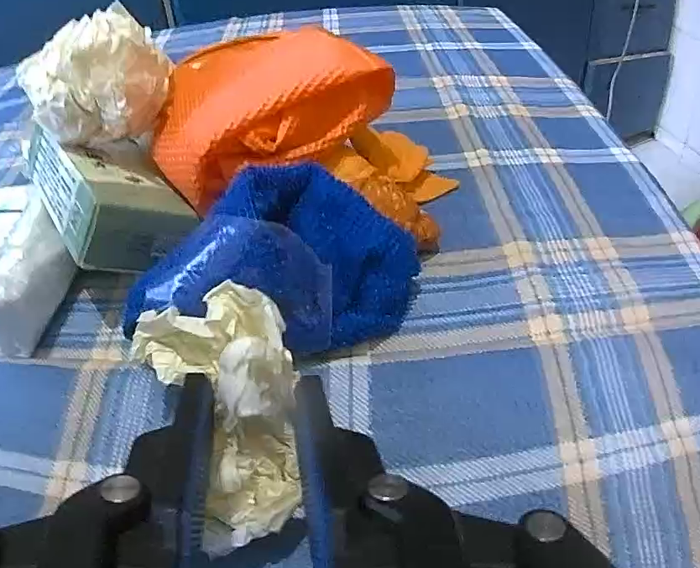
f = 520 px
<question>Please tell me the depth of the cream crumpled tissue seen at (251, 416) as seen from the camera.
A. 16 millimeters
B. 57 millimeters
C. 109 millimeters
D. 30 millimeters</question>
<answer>C.</answer>
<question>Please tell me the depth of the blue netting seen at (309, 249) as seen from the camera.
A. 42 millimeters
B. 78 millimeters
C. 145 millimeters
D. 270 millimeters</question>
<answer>C.</answer>
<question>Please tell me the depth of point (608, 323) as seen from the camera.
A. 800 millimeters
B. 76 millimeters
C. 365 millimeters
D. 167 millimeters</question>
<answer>D.</answer>
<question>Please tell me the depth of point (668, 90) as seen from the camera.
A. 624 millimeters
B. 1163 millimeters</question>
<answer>B.</answer>
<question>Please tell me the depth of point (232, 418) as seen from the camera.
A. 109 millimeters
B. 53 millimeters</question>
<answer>A.</answer>
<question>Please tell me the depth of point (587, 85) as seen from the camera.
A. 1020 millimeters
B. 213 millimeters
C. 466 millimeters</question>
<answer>A.</answer>
